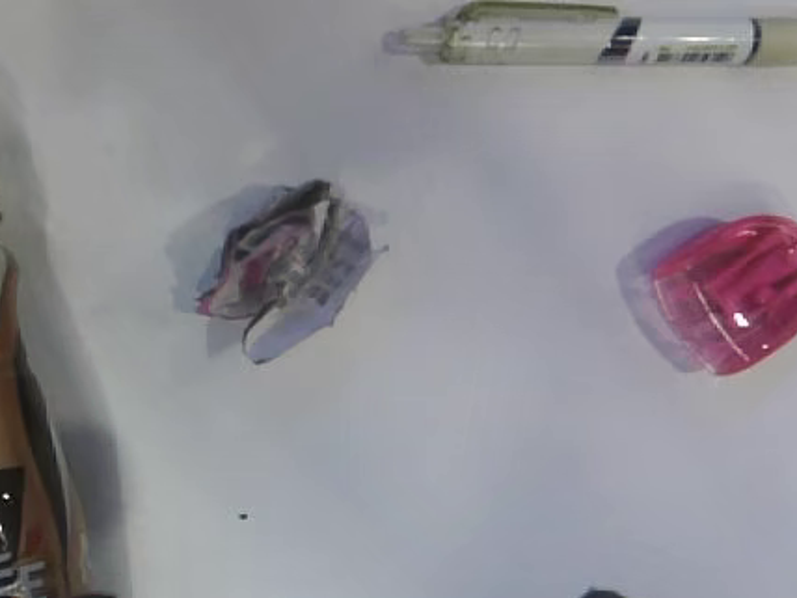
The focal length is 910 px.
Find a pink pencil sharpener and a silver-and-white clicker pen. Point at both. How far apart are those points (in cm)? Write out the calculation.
Pink pencil sharpener: at (742, 287), depth ≈ 24.7 cm
Silver-and-white clicker pen: at (485, 32), depth ≈ 24.1 cm
Difference in the image plane ≈ 9.6 cm
Depth difference = 24.7 - 24.1 = 0.6 cm
Distance = √(difference in the image plane² + depth difference²) = √(9.6² + 0.6²) = 9.6 cm
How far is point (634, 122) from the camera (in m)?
0.26
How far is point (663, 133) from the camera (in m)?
0.26
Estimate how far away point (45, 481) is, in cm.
20.8
